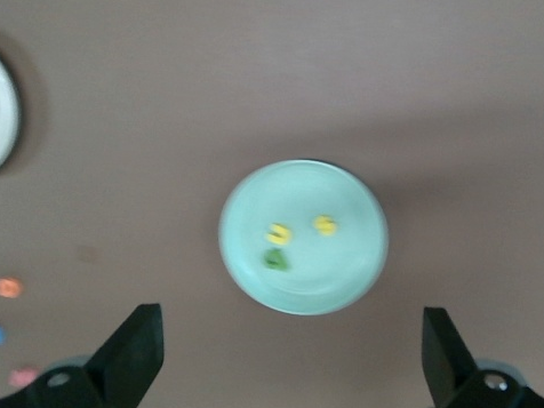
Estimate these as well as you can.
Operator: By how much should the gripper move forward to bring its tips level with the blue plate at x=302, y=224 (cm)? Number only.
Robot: 39.1
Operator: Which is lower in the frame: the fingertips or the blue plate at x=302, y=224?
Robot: the fingertips
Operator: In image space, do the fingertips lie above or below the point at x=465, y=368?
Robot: above
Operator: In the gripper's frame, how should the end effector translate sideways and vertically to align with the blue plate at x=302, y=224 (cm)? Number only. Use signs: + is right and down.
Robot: [-1.6, 7.1]
